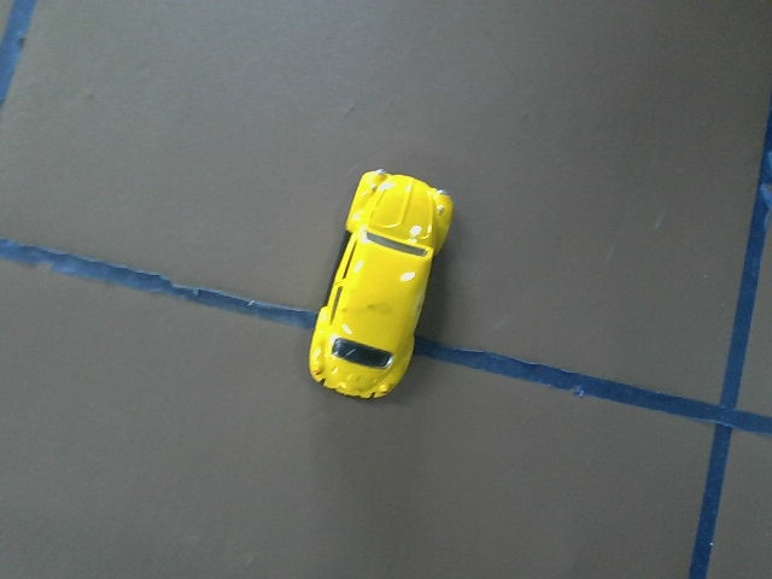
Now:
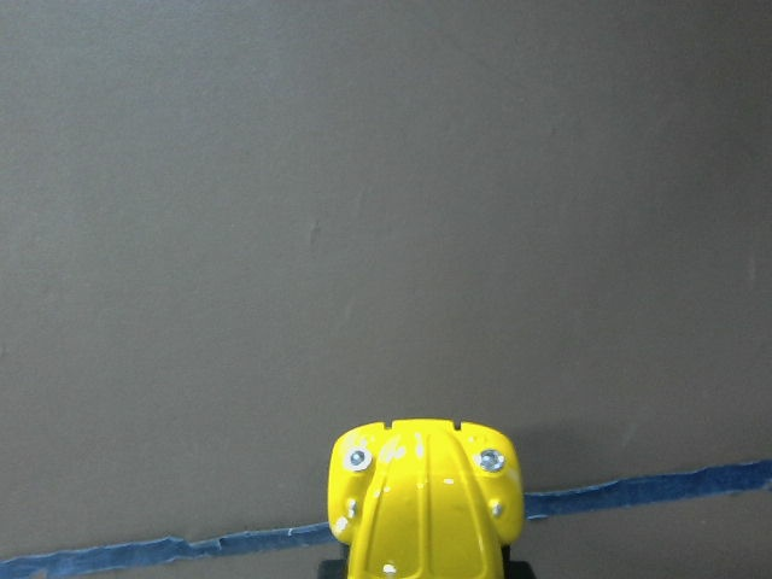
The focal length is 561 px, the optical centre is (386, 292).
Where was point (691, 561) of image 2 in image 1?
[510, 421]
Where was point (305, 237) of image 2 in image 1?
[343, 112]
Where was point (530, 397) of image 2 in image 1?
[448, 276]
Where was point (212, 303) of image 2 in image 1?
[261, 127]
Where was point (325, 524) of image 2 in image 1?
[278, 306]
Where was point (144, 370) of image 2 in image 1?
[192, 152]
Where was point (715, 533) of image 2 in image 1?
[531, 409]
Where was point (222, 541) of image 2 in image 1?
[199, 291]
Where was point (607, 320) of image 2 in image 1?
[514, 247]
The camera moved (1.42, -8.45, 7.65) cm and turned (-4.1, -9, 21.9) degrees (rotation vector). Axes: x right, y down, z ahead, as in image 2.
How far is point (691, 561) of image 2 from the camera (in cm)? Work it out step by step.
Same point in image 1: (510, 421)
Lens distortion: small
Without the rotation = (510, 421) rotated by (4.1, 9, -21.9) degrees = (637, 311)
Shift in y = 311 − 561 = -250 px
Pixels from centre = 311 − 292 = 19 px
Depth = (focal length × move down − pixels from centre × move ahead) / shift = (561 × (-8.45) − 19 × 7.65) / (-250) = (-4740.45 − 145.35) / (-250) = -4885.8 / (-250) = 19.5 cm
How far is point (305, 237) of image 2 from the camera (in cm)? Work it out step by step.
Same point in image 1: (343, 112)
Lens distortion: small
Without the rotation = (343, 112) rotated by (4.1, 9, -21.9) degrees = (356, 82)
Shift in y = 82 − 237 = -155 px
Pixels from centre = 82 − 292 = -210 px
Depth = (focal length × move down − pixels from centre × move ahead) / shift = (561 × (-8.45) − (-210) × 7.65) / (-155) = (-4740.45 − (-1606.5)) / (-155) = -3133.95 / (-155) = 20.2 cm
